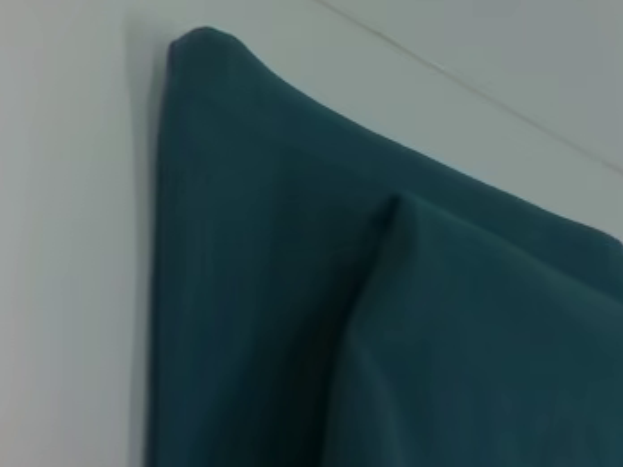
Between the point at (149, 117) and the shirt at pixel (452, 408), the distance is 4 inches.
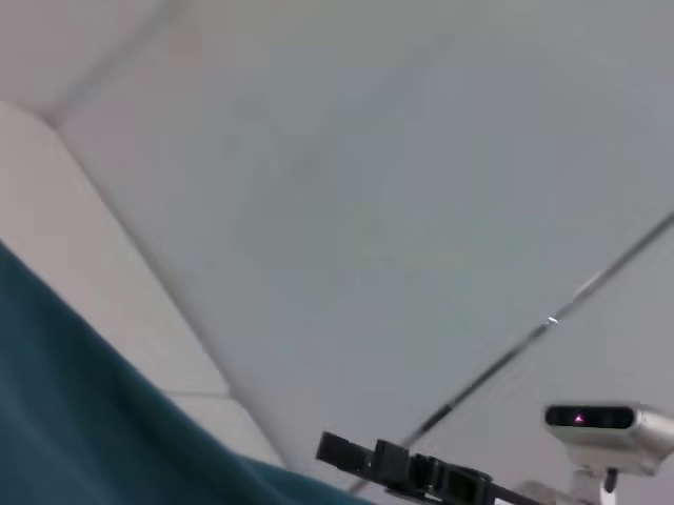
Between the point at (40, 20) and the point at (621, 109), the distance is 31 inches.
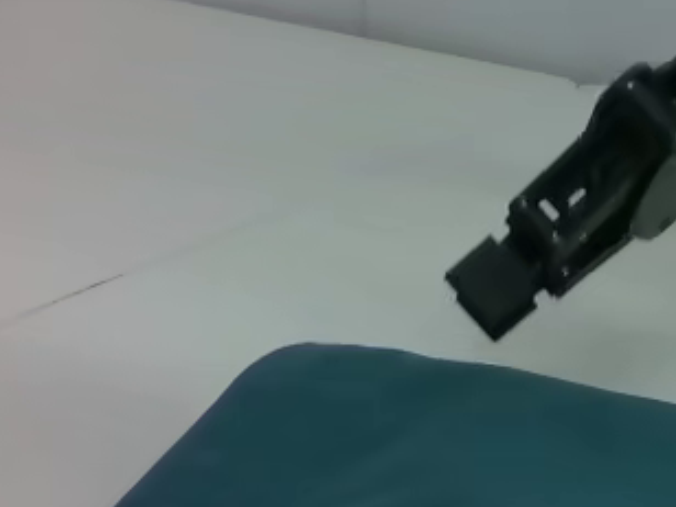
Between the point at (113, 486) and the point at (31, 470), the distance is 1 inch.
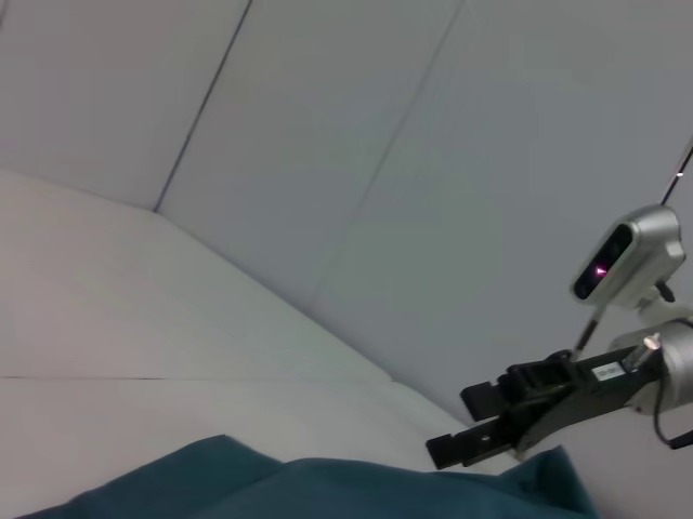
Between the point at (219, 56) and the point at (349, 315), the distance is 21 inches.
